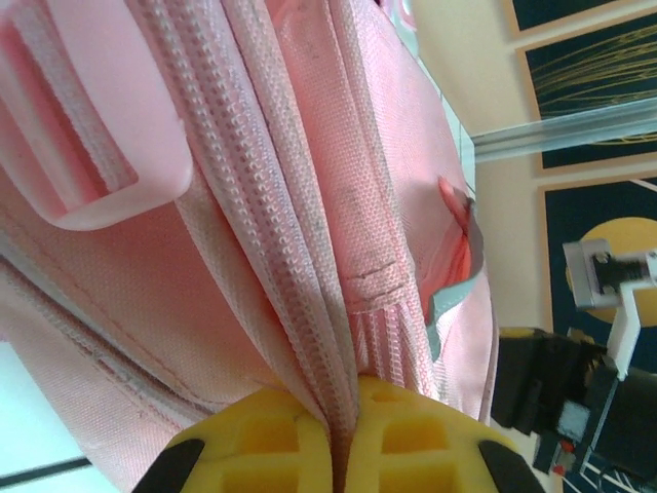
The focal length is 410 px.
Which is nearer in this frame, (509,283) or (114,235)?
(114,235)

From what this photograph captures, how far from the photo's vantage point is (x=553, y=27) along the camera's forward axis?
1.669ft

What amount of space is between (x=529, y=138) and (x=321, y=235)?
0.802 m

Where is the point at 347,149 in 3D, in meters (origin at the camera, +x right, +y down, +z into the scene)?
(0.004, -0.019, 0.079)

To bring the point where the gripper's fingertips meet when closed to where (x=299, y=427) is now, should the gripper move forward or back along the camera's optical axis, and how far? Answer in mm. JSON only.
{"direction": "back", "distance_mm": 25}

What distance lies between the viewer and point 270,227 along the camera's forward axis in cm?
6.6

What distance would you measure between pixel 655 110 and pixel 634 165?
0.295 ft

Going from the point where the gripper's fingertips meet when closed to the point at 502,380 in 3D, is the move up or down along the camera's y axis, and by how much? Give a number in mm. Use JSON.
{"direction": "down", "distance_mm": 47}

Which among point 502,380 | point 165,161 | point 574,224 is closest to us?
point 165,161

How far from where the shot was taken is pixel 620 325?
0.742ft

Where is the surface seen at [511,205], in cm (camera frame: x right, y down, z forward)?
(34.9, -8.1, 76.3)

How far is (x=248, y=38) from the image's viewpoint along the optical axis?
0.204 ft

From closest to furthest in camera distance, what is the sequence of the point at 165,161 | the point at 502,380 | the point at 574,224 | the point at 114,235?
1. the point at 165,161
2. the point at 114,235
3. the point at 502,380
4. the point at 574,224

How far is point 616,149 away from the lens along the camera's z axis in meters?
0.691

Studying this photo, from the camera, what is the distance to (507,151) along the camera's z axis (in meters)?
0.773

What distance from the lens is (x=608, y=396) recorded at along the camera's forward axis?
0.218 m

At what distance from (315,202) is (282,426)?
3.9 cm

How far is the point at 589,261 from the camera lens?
238 millimetres

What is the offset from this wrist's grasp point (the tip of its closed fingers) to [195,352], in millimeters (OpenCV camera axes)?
(-35, -8, 9)

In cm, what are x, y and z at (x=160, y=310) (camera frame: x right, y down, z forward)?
(-4.1, 1.5, 10.0)

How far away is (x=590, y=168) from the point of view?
70.6 cm

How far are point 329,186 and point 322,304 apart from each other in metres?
0.023

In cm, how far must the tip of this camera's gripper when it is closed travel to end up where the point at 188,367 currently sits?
3.9

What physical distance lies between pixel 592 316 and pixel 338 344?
743 millimetres

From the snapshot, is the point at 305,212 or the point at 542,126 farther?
the point at 542,126

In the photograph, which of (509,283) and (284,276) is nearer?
(284,276)
